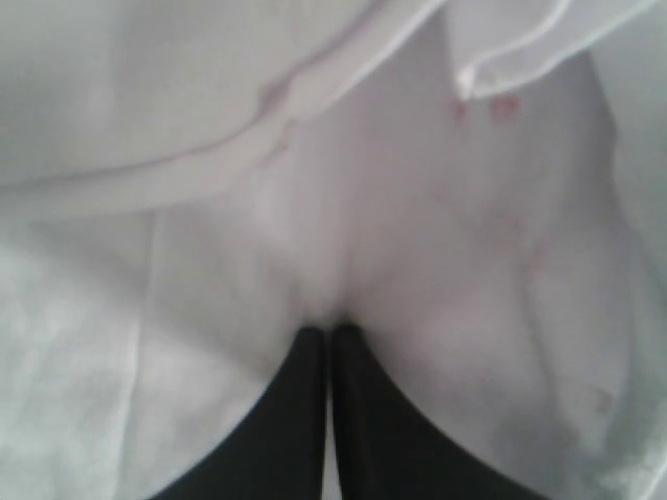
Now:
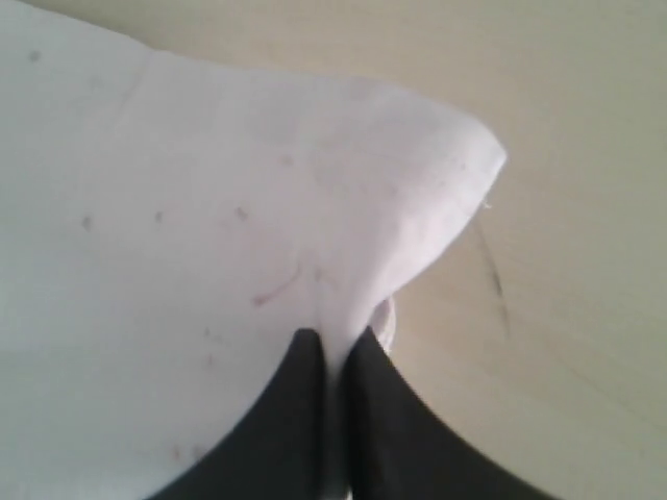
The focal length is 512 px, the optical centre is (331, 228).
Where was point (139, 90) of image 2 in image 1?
out of view
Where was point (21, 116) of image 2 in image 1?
out of view
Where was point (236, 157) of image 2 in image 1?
out of view
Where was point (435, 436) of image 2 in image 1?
on the gripper
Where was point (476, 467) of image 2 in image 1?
on the gripper
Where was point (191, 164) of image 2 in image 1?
out of view
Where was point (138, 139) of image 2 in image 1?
out of view
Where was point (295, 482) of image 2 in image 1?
on the gripper
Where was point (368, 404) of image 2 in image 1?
on the gripper
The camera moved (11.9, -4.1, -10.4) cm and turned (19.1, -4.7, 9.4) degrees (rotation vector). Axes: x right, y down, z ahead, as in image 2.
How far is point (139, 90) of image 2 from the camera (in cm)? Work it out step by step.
In image 1: out of view, so can't triangulate
Depth by eye ≈ 17.9 cm
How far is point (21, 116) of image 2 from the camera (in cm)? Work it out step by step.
In image 1: out of view, so can't triangulate
Depth by eye ≈ 18.4 cm
